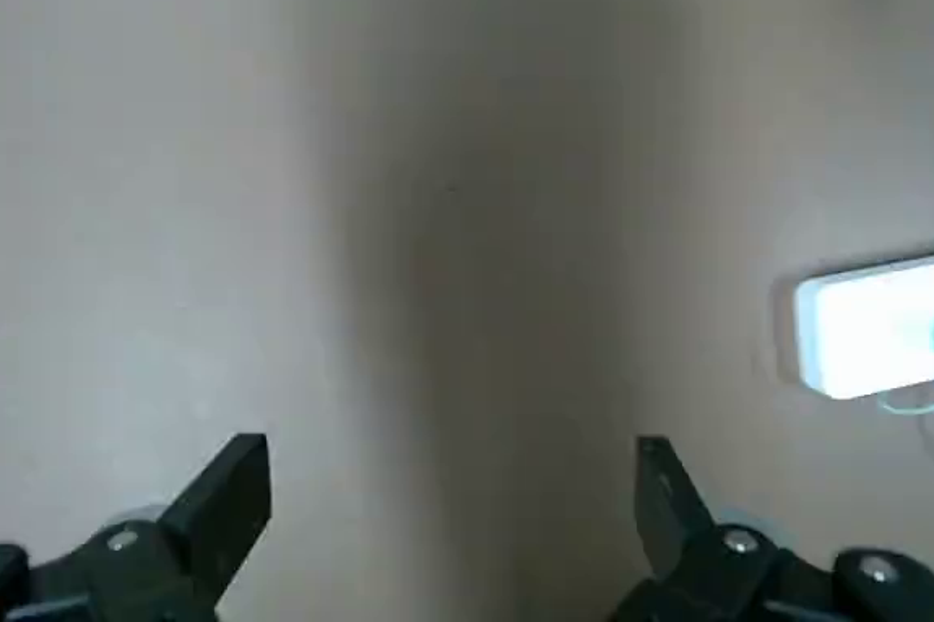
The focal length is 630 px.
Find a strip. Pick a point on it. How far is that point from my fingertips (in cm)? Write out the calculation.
Where the fingertips would meet: at (456, 445), depth ≈ 15.6 cm
Strip: at (900, 323), depth ≈ 46.3 cm
Forward = object depth - fingertip depth = 46.3 - 15.6 = 30.7 cm
Right of the fingertips ≈ 31.2 cm
Down from the fingertips ≈ 1.1 cm
Straight-line distance = sqrt(forward^2 + right^2 + down^2) = sqrt(30.7^2 + 31.2^2 + 1.1^2) = 43.8 cm
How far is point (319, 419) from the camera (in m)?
0.413
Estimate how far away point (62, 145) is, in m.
0.377
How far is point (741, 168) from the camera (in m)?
0.461
